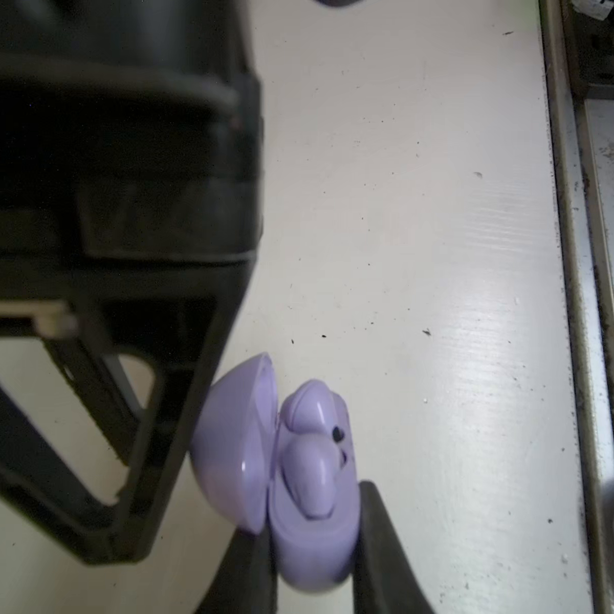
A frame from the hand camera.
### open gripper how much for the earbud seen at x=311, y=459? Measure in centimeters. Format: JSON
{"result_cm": 1.2}

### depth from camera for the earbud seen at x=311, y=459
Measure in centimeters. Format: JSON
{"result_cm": 7.5}

